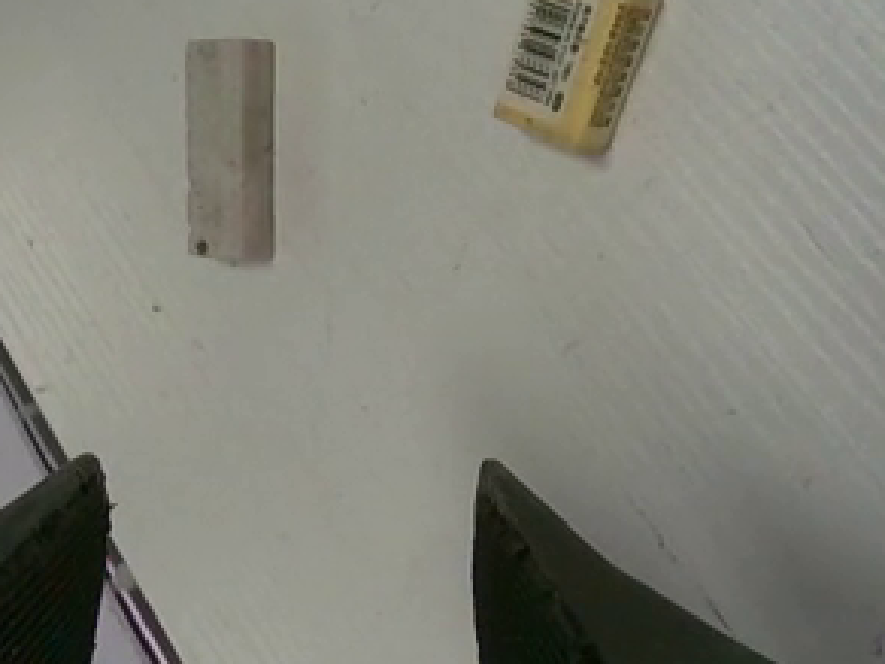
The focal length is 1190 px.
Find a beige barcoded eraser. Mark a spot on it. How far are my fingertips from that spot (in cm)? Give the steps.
Where the fingertips would meet: pixel (286, 487), depth ≈ 14.9 cm
Beige barcoded eraser: pixel (589, 19), depth ≈ 22.4 cm
Forward = object depth - fingertip depth = 22.4 - 14.9 = 7.5 cm
Right of the fingertips ≈ 5.4 cm
Down from the fingertips ≈ -8.0 cm
Distance = √(forward² + right² + down²) = √(7.5² + 5.4² + (-8.0)²) = 12.2 cm
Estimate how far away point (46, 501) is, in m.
0.125
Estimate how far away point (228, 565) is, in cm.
33.0
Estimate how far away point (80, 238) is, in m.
0.354
